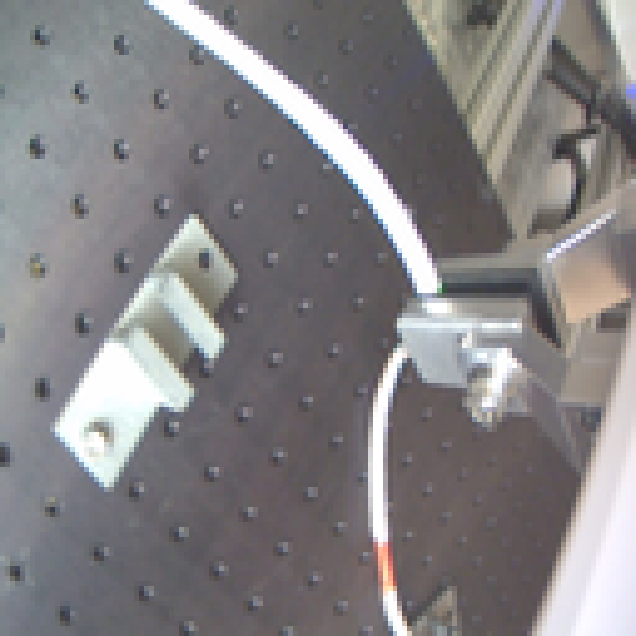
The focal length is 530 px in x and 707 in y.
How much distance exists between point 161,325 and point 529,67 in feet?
1.191

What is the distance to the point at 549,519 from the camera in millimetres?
407

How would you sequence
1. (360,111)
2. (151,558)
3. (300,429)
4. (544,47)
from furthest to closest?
1. (544,47)
2. (360,111)
3. (300,429)
4. (151,558)

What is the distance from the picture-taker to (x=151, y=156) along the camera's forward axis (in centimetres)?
21.0

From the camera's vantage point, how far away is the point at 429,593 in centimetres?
31.5

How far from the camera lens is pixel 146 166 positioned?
0.685 feet

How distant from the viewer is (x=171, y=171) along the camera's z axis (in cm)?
21.6

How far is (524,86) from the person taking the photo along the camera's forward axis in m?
0.408

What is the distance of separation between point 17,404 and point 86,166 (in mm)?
75

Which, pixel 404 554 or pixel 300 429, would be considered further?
pixel 404 554

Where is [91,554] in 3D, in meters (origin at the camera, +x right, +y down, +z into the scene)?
(-0.090, 0.070, 0.194)

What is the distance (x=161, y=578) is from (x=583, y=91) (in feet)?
1.904

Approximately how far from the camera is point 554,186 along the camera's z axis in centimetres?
63.9

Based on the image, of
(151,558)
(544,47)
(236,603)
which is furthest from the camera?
(544,47)

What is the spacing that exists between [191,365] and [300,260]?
0.067 m

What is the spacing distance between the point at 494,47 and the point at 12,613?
1.488 ft

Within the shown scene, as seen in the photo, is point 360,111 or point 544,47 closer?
point 360,111

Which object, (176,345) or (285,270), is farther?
(285,270)

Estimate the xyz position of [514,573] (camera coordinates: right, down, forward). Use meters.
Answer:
(0.155, 0.147, 0.375)

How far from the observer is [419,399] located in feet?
1.006

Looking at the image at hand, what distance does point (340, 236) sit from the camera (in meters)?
0.270

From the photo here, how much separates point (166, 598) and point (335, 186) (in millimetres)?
170

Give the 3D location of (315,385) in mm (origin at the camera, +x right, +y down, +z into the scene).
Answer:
(0, 23, 260)
